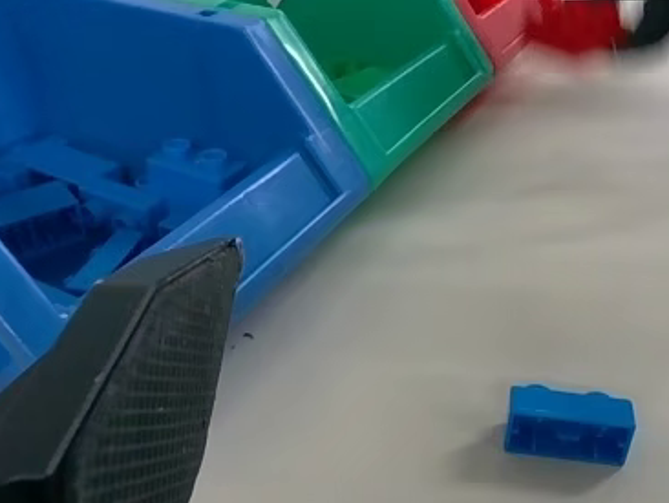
farther from lens, point (499, 483) or point (136, 165): point (136, 165)
distance from point (72, 395) to point (256, 375) (meters): 0.163
measured depth of point (631, 4) (meters): 0.337
depth of point (633, 236) (meters): 0.277
depth to point (485, 141) (meters): 0.333
point (72, 395) distance from lens (meters): 0.065
